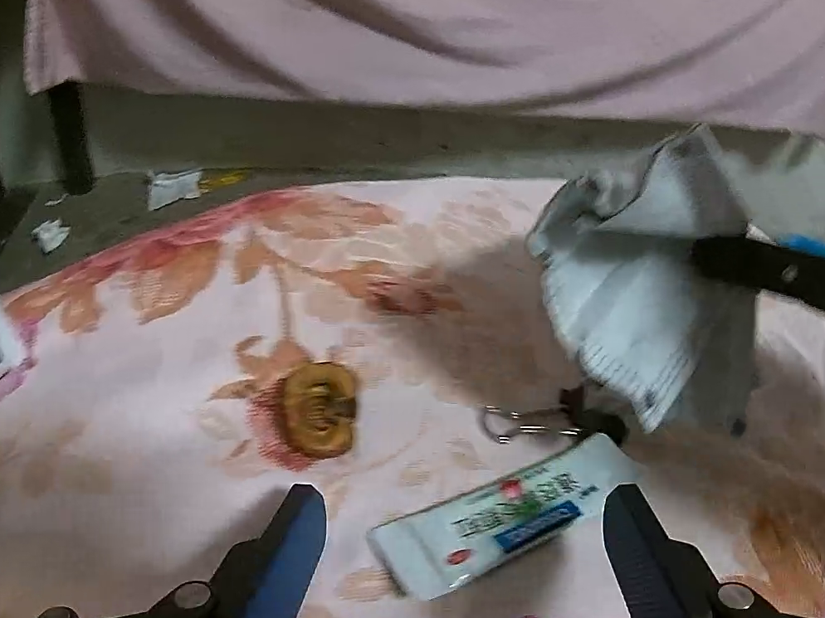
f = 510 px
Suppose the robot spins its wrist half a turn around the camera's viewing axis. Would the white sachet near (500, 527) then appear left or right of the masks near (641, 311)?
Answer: right
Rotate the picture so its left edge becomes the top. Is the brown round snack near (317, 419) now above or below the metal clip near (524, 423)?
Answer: above
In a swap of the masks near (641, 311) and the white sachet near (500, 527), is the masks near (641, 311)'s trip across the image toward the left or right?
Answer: left
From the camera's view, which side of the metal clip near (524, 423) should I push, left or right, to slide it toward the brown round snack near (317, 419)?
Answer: right
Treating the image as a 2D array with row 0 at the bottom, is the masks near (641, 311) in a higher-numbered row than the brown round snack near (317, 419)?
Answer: yes
